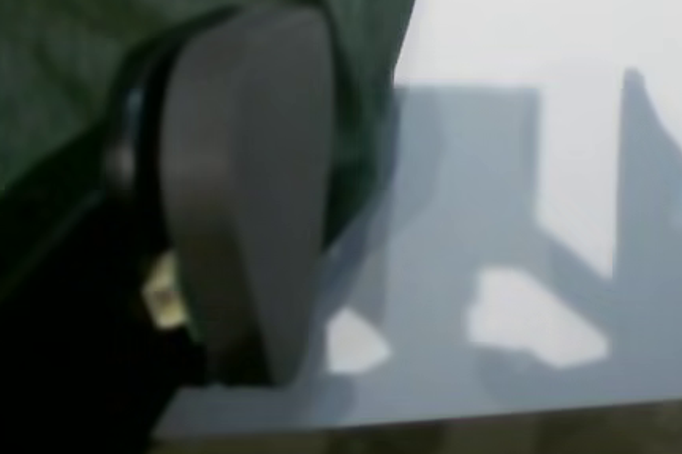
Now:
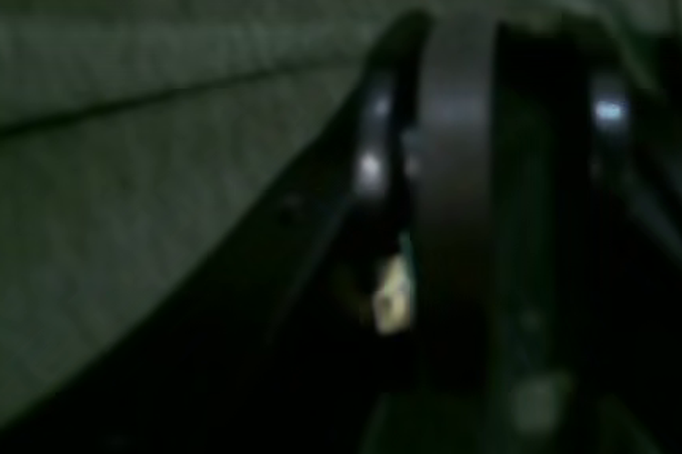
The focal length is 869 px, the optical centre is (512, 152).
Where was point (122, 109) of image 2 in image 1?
out of view
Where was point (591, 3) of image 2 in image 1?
out of view
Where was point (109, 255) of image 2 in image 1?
out of view
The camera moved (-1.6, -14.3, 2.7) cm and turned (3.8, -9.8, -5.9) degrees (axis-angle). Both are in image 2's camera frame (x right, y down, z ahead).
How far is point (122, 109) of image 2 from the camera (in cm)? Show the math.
In image 1: out of view, so can't triangulate
Estimated depth ≈ 12.4 cm
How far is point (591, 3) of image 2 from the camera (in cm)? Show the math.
In image 1: out of view, so can't triangulate
Estimated depth ≈ 11.8 cm
